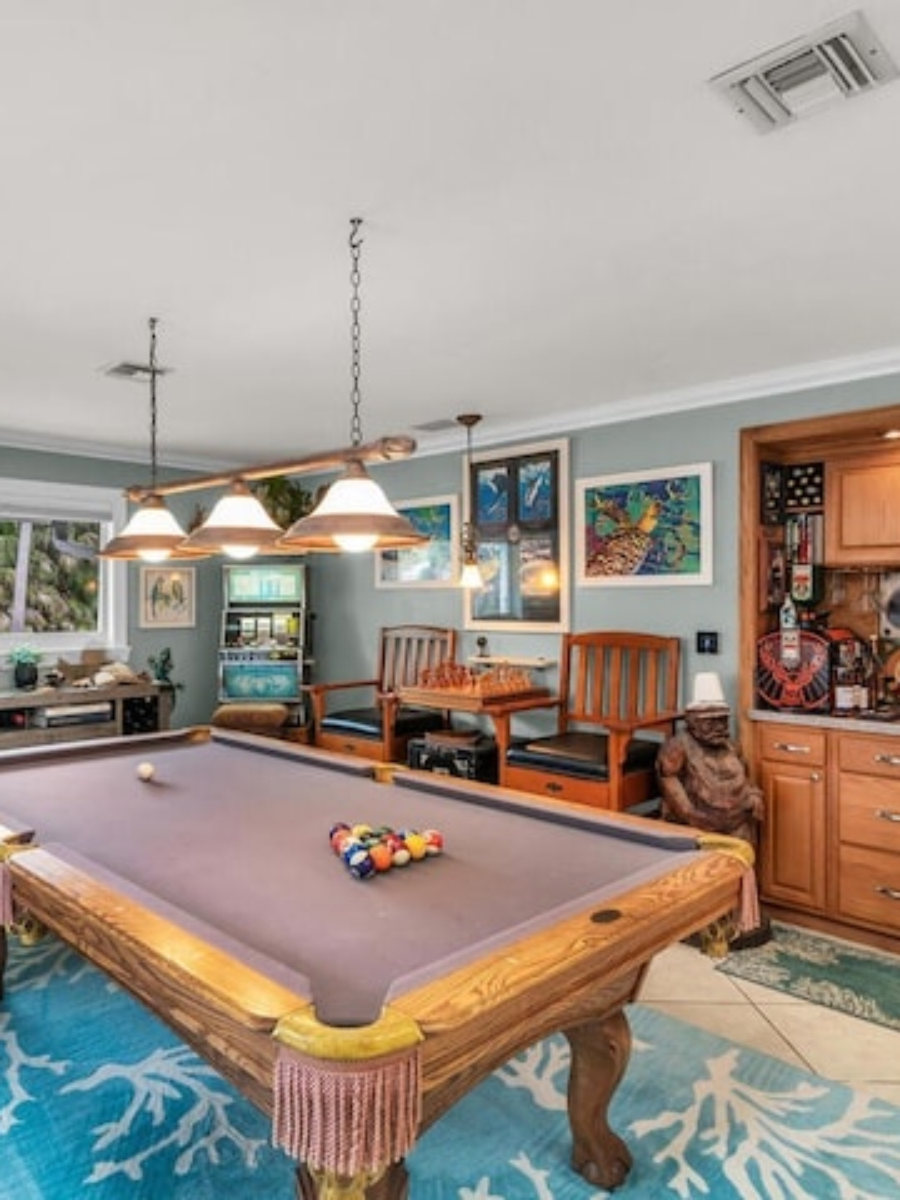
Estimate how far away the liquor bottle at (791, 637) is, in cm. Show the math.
Edge pixels: (789, 596), (789, 670)
True span: about 34.1 cm
Apparent span = 670 - 596 = 74 px
Focal length: about 830 px
Depth = focal length * true span / apparent span = 830 * 34.1 / 74 = 382.5 cm
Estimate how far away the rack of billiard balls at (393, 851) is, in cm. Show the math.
Edge pixels: (329, 846), (443, 850)
True span: about 28.9 cm
Apparent span = sqrt((443 - 329)^2 + (850 - 846)^2) = 114 px
Depth = focal length * true span / apparent span = 830 * 28.9 / 114 = 210.4 cm
